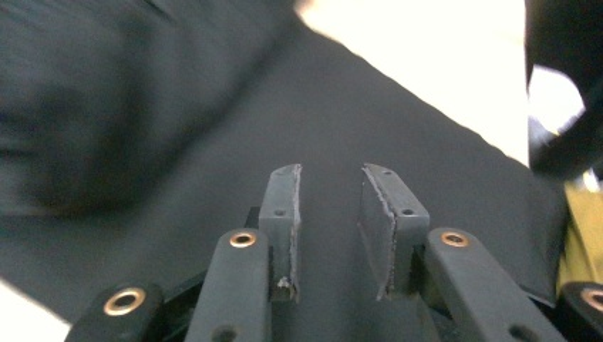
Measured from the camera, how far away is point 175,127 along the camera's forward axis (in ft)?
0.61

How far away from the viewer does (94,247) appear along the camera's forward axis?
0.14 m

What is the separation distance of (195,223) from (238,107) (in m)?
0.09

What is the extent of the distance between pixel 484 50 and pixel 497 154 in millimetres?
126

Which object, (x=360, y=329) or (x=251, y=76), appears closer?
(x=360, y=329)

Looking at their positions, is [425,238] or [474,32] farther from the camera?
[474,32]

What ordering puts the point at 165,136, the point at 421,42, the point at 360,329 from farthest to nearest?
the point at 421,42 → the point at 165,136 → the point at 360,329

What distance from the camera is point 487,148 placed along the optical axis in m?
0.23

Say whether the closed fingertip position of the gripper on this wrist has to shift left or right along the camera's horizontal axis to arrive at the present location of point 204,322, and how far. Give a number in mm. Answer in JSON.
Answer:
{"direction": "left", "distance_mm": 25}

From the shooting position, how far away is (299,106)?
23.1 cm

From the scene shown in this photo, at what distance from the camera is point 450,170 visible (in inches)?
8.54

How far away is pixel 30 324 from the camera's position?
0.330 ft

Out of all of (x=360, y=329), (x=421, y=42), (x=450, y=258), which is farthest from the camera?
(x=421, y=42)

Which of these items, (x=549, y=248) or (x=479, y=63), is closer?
(x=549, y=248)

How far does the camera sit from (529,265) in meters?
0.18

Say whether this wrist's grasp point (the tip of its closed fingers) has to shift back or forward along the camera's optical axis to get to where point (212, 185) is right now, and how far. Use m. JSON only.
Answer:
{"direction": "forward", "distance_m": 0.066}

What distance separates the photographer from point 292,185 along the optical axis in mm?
91

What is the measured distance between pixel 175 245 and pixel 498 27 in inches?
14.57

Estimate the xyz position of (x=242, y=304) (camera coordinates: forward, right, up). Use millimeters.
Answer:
(52, -10, -22)

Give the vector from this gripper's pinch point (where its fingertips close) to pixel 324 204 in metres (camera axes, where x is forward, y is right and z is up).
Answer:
(0.069, 0.004, -0.012)

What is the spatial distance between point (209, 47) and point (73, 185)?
0.425 ft

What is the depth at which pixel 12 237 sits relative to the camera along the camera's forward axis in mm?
124

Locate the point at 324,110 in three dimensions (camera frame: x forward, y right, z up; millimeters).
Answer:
(232, 17, 46)

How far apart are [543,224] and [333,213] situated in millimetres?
138

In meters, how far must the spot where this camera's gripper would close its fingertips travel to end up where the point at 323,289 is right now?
0.06

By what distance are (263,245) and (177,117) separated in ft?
0.48

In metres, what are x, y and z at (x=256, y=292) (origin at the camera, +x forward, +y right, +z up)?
(0.054, -0.008, -0.021)
